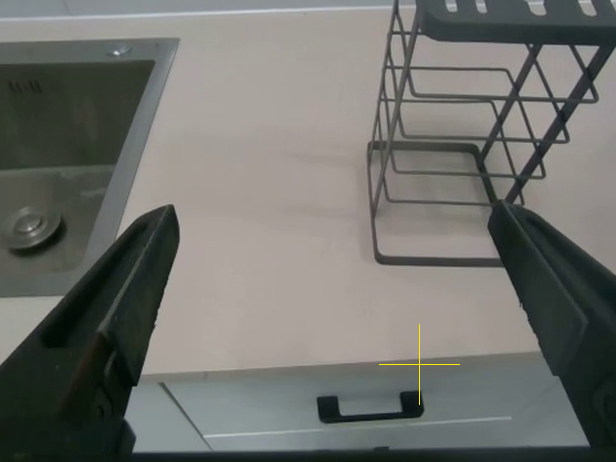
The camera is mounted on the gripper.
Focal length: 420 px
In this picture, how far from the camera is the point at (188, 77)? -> Measured from the camera, the point at (188, 77) is 20.1 inches away.
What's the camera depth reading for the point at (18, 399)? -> The picture puts the point at (18, 399) at a depth of 2.6 inches.
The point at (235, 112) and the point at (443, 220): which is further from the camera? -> As for the point at (235, 112) and the point at (443, 220), the farther away is the point at (235, 112).
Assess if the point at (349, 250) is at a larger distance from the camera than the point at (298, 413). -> No.
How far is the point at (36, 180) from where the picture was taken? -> From the viewpoint of this photo, the point at (36, 180) is 25.1 inches away.
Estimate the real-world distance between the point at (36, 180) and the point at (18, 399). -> A string stretched from the point at (36, 180) to the point at (18, 399) would measure 27.2 inches.
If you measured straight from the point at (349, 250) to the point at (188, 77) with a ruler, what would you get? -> The vector from the point at (349, 250) to the point at (188, 77) has a length of 12.8 inches.
